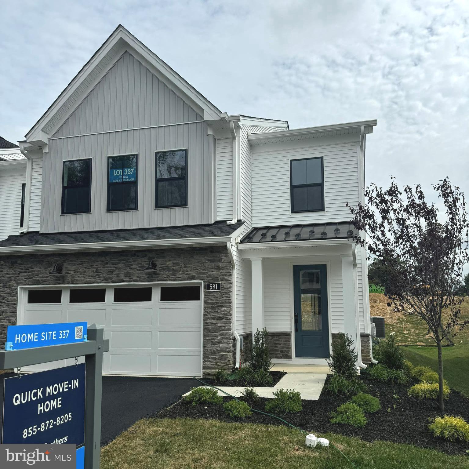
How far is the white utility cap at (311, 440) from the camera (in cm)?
521.5
